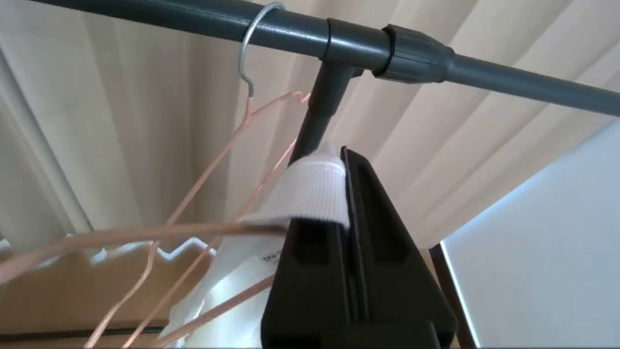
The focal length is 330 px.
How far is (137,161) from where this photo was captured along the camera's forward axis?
2.749 feet

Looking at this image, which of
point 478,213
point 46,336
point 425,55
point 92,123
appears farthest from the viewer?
point 478,213

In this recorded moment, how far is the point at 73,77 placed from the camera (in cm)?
59.3

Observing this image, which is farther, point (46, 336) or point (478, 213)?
point (478, 213)

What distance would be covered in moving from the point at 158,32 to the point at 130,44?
2.14 inches

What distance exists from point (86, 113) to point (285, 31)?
659 mm

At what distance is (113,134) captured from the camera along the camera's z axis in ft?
2.428

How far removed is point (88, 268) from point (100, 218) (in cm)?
19.7

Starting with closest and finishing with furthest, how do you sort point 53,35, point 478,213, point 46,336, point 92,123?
point 53,35 → point 92,123 → point 46,336 → point 478,213

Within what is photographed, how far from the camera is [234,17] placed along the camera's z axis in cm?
18.1

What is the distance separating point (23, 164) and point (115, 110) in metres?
0.301

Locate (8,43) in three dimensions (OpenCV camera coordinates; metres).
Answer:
(-0.482, -0.211, 0.519)

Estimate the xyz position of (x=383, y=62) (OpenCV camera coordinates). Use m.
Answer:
(0.047, -0.071, 0.208)

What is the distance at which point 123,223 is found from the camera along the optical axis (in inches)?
42.49

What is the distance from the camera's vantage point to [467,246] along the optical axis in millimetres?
1330

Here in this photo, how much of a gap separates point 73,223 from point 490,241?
1449 mm

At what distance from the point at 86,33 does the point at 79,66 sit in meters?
0.077

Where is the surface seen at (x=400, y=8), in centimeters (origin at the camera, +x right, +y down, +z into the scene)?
(15.5, -28.4, 55.5)

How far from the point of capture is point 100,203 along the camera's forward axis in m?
0.971

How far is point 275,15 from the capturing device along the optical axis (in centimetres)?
18.7

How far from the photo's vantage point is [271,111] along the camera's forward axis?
2.506ft

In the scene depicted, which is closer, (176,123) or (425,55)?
(425,55)
